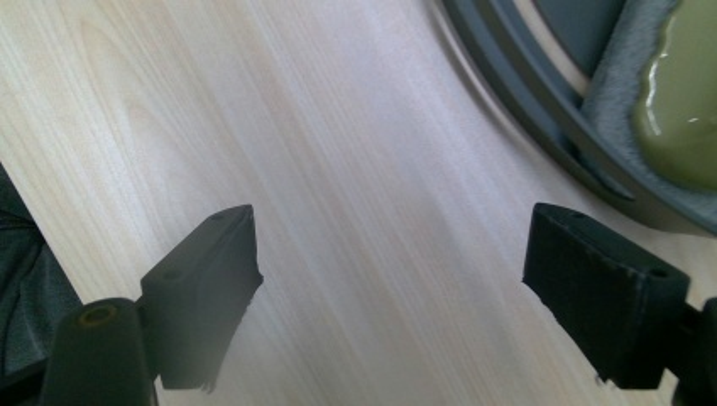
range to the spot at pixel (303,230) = 7 inches.
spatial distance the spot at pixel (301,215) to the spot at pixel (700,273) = 7 inches.
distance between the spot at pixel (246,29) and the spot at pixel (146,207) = 4 inches.
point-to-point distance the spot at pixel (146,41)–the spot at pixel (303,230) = 4 inches.
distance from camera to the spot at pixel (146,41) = 7 inches.
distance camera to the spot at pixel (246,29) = 6 inches.
